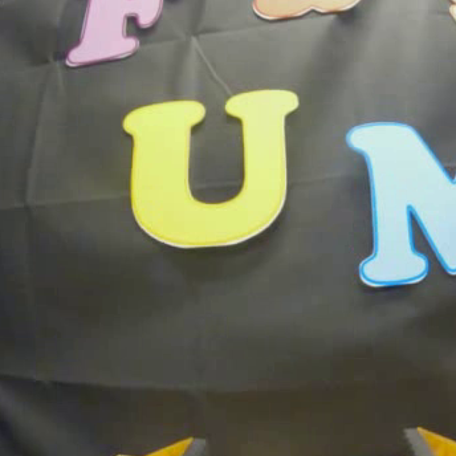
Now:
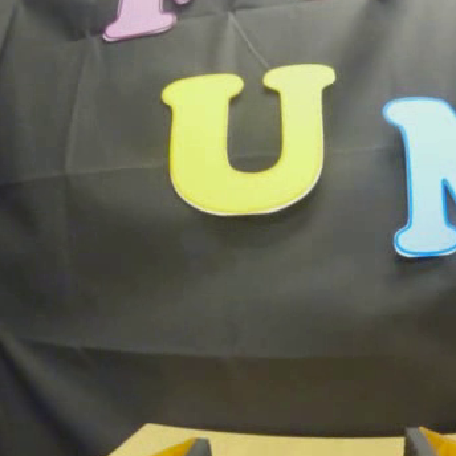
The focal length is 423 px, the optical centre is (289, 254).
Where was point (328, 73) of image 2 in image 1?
[290, 99]
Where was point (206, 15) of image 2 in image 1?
[169, 39]
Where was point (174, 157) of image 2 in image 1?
[135, 187]
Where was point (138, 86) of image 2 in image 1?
[100, 114]
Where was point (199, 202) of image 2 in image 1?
[161, 234]
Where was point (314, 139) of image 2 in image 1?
[277, 168]
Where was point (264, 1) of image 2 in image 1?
[228, 25]
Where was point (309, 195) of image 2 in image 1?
[273, 225]
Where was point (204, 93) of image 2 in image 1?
[166, 121]
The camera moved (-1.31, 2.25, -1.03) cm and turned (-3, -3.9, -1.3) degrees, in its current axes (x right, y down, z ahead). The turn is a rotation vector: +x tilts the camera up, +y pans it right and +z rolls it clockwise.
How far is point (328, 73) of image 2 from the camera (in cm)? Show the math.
In image 1: (290, 99)
Lens distortion: too large to triangulate
Depth ≈ 74.1 cm
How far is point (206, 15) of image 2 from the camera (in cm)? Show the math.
In image 1: (169, 39)
Lens distortion: too large to triangulate
Depth ≈ 77.6 cm
